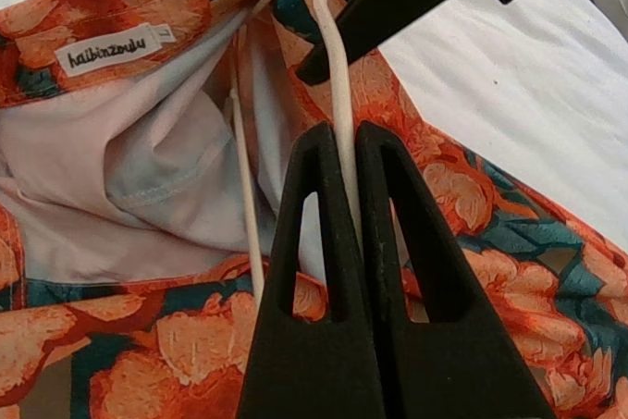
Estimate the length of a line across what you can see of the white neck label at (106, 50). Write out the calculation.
Real size ≈ 5.6 cm
Endpoints: (59, 63), (172, 33)
Size in pixels = √((172 − 59)² + (63 − 33)²) = 117 px
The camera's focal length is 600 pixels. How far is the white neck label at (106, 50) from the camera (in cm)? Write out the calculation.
Distance = focal length × real size ÷ size in pixels = 600 × 5.6 ÷ 117 = 28.7 cm
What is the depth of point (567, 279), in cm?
38.6
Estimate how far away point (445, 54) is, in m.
0.517
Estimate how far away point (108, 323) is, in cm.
26.7
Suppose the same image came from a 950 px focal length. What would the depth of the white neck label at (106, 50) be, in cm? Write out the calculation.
Distance = focal length × real size ÷ size in pixels = 950 × 5.6 ÷ 117 = 45.5 cm
